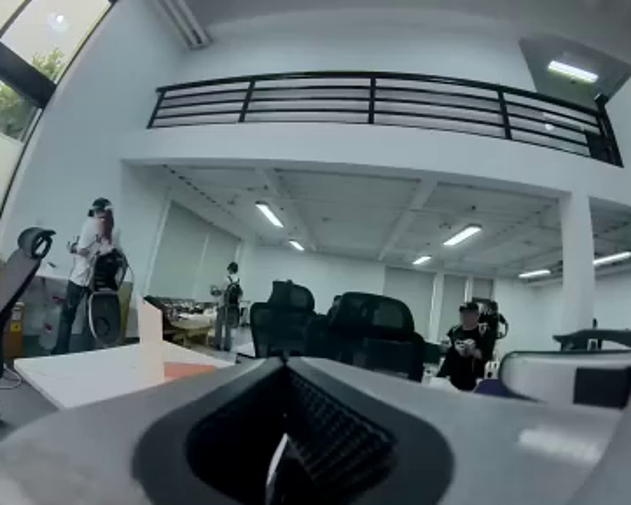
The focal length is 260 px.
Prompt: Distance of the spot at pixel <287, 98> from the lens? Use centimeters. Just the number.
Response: 273.0

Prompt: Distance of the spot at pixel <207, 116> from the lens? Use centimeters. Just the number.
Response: 289.8

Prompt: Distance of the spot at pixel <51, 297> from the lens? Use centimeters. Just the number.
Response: 188.0

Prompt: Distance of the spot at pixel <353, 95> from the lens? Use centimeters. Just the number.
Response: 263.4

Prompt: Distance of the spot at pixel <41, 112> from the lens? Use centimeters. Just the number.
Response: 170.9

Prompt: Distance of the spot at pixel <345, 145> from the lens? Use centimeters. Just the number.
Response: 236.0

